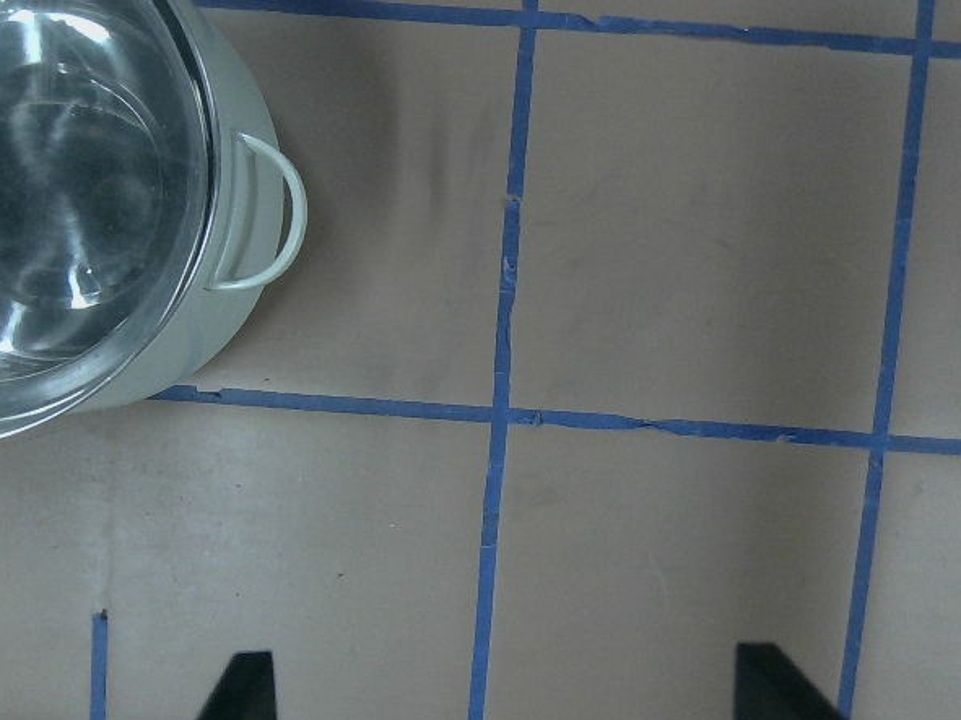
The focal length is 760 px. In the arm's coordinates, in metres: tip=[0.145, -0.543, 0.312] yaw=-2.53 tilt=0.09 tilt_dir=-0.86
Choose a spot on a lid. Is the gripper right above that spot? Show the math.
Lid: at (67, 137)
Spot straight below the gripper: (470, 469)
Error right in the picture ≈ -0.198 m
Error up in the picture ≈ 0.183 m
Picture right, in the arm's axes = (cos(yaw), sin(yaw)) = (cos(-2.53), sin(-2.53)) = (-0.819, -0.574)
Picture up, in the arm's axes = (-sin(yaw), cos(yaw)) = (0.574, -0.819)
Move = error right * picture right + error up * picture up = -0.198 * (-0.819, -0.574) + 0.183 * (0.574, -0.819) = (0.267, -0.036) m
New position = tip + move = (0.145, -0.543) + (0.267, -0.036) = (0.412, -0.579) m
Length of the move = sqrt(0.267^2 + (-0.036)^2) = 0.269 m
Lined up (within 0.02 m)? 0.269 >= 0.02, so no
